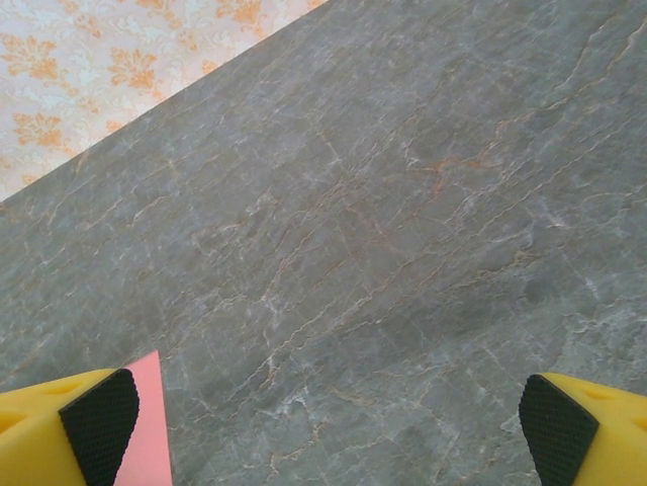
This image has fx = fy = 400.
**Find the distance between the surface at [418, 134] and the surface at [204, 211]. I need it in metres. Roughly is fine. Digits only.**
0.19

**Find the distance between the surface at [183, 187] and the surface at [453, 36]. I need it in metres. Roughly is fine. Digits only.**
0.27

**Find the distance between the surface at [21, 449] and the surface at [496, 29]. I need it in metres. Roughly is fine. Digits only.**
0.36

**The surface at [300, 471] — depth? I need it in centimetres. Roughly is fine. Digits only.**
22

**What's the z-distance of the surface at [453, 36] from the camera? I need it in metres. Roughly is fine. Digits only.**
0.32

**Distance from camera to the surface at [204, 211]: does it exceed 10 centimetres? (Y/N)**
Y

